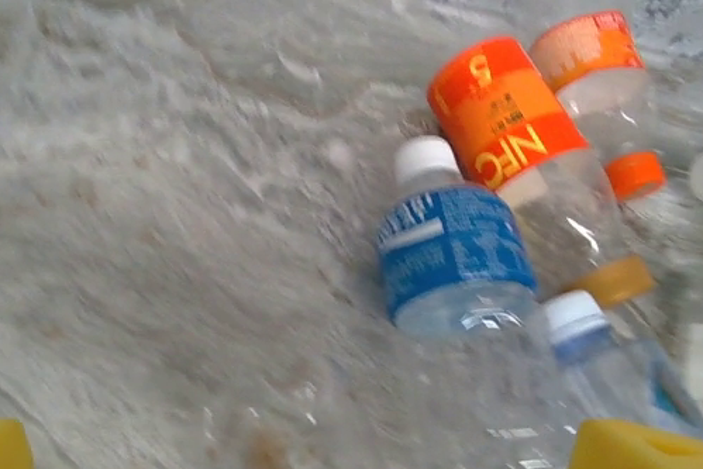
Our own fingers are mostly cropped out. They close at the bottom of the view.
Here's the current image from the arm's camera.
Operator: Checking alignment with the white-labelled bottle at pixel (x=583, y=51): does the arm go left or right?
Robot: I'm going with right.
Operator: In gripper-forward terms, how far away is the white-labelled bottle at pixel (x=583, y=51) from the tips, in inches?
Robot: About 11.1 inches.
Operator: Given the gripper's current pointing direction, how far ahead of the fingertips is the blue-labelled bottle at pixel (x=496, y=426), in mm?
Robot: 108 millimeters from the fingertips.
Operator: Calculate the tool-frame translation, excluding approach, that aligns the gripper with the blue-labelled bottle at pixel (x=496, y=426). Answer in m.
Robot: The in-plane displacement from the gripper axis to the blue-labelled bottle at pixel (x=496, y=426) amounts to 0.084 meters right and 0.097 meters down.
